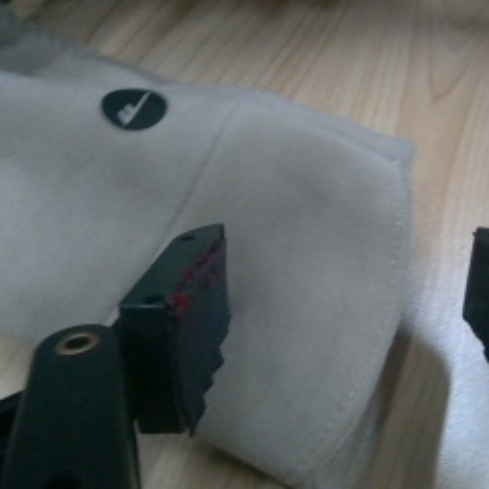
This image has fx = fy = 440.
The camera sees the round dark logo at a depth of 103 mm.
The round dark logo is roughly 14 mm across.
